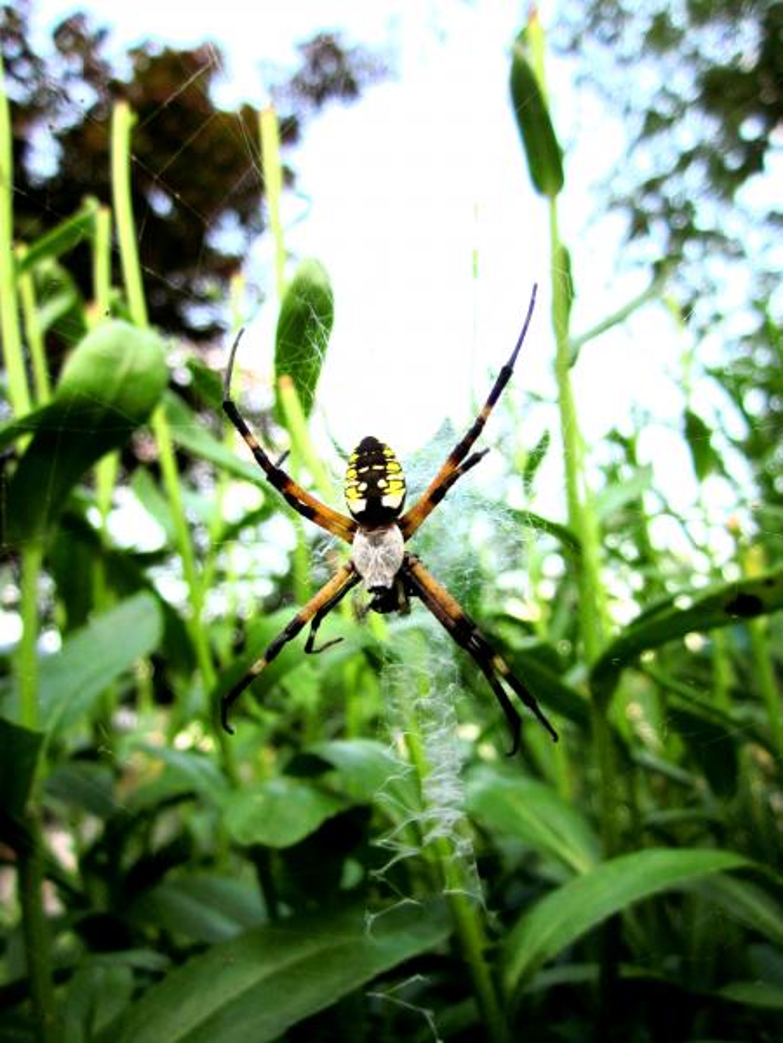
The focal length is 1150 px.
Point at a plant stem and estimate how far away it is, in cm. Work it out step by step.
Position in the image: (159, 414)
Edges: (117, 106), (211, 717)
Size in the image = √((211 - 117)² + (717 - 106)²) = 618 px
Real size ≈ 14.8 cm
Depth = focal length · real size / size in the image = 1150 · 14.8 / 618 = 27.5 cm
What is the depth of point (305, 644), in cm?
26.1
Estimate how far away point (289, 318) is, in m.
0.232
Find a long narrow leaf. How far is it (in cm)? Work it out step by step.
Position in the image: (277, 976)
Edges: (103, 1038), (444, 920)
Size in the image = √((444 - 103)² + (1038 - 920)²) = 361 px
Real size ≈ 6.7 cm
Depth = focal length · real size / size in the image = 1150 · 6.7 / 361 = 21.3 cm
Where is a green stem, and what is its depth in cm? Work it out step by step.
Position in the image: (575, 463)
Edges: (550, 202), (595, 657)
Size in the image = √((595 - 550)² + (657 - 202)²) = 457 px
Real size ≈ 9.5 cm
Depth = focal length · real size / size in the image = 1150 · 9.5 / 457 = 23.9 cm
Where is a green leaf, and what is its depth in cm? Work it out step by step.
Position in the image: (601, 901)
Edges: (503, 958), (733, 852)
Size in the image = √((733 - 503)² + (958 - 852)²) = 253 px
Real size ≈ 4.6 cm
Depth = focal length · real size / size in the image = 1150 · 4.6 / 253 = 20.9 cm
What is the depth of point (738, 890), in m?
0.233
